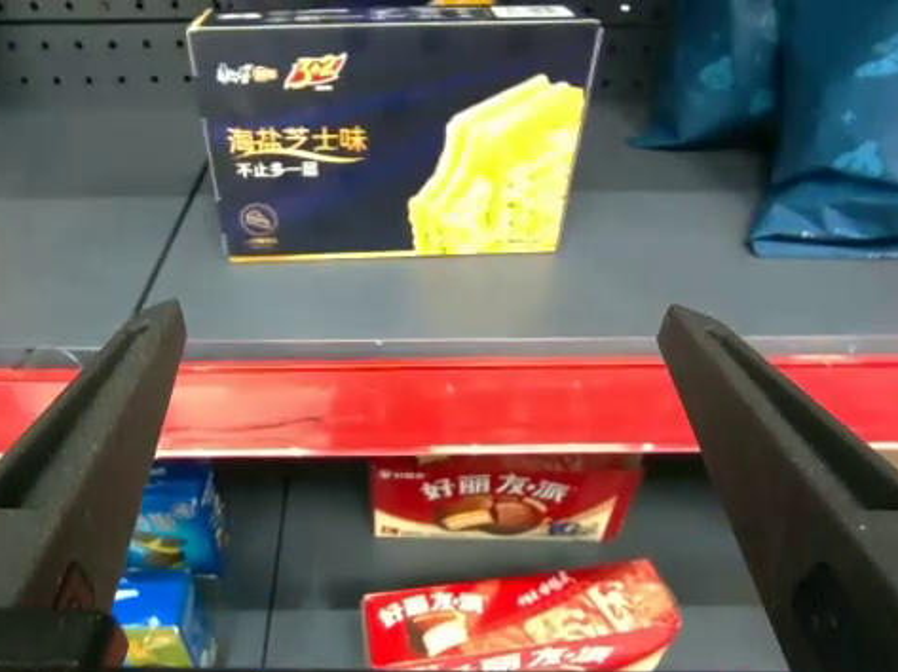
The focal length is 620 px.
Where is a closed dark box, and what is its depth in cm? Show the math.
Location: (390, 131)
Edges: (204, 137), (584, 126)
Apparent size = sqrt((584 - 204)^2 + (137 - 126)^2) = 380 px
Actual size: about 18.1 cm
Depth = focal length * actual size / apparent size = 620 * 18.1 / 380 = 29.5 cm
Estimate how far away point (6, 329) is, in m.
0.29
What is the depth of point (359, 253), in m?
0.34
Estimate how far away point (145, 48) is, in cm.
46.8
